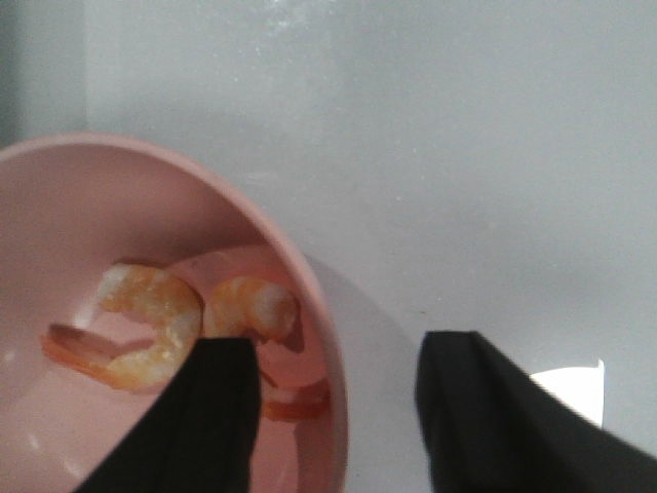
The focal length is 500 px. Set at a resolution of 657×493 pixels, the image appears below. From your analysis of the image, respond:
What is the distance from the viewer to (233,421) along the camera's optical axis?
0.291 feet

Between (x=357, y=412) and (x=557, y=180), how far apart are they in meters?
0.10

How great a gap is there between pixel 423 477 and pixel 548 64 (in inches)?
5.40

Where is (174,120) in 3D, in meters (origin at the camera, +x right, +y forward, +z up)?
(-0.055, 0.183, 0.041)

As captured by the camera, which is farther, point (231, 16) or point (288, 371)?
point (231, 16)

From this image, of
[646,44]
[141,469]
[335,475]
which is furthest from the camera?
[646,44]

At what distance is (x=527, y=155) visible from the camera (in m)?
0.16

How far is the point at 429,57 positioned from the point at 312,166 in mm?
52

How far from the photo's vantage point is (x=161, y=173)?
0.13m

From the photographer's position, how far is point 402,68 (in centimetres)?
16.8

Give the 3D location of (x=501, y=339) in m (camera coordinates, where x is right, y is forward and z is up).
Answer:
(0.056, 0.161, -0.033)

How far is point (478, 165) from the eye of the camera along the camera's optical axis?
0.16 m

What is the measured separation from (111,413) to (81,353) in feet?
0.08

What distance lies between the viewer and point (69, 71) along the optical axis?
19.4cm

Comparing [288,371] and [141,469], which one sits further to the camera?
[288,371]

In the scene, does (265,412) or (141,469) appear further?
(265,412)

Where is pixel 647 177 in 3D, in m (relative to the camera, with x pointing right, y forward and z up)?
(0.096, 0.153, 0.017)

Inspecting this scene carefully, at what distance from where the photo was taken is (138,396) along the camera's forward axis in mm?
180

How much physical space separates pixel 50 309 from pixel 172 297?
4.2 cm

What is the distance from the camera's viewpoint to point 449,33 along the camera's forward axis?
165mm

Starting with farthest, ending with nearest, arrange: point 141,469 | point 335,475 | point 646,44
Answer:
point 646,44
point 335,475
point 141,469

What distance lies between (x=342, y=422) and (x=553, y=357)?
2.97 inches

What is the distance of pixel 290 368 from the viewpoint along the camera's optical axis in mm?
159
